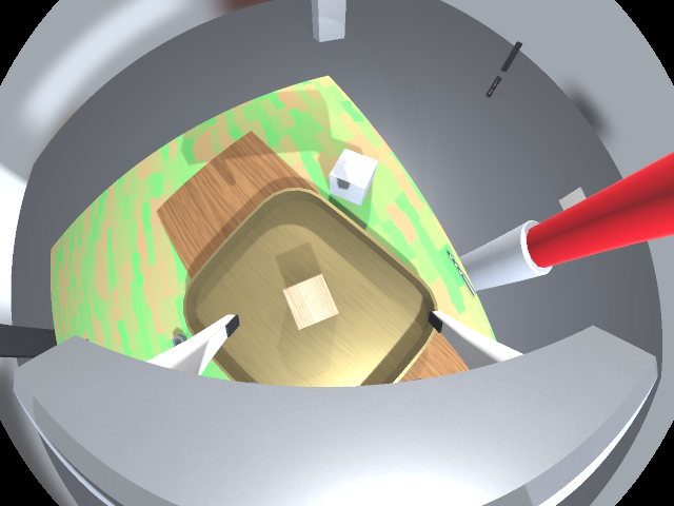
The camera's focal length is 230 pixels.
> Camera-to-point column 498, row 146 range?
1266 millimetres.
> How far off is the nut at column 177, row 339 from whoever took this picture?
248 millimetres.
> From the camera, how far is the cube at column 310, row 302?
224 millimetres.
> Please determine whether the tray at column 290, row 256 is closer to the camera than point column 359, row 61. Reply YES or NO.
YES.
> Estimate the distance that separates point column 359, row 61 and the nut at column 177, row 339.
2102 millimetres.
> Is point column 537, row 162 more distant from the camera than 500 millimetres? Reply YES or NO.
YES.
> closest to cam between point column 106, row 156 and point column 235, row 119?
Point column 235, row 119.
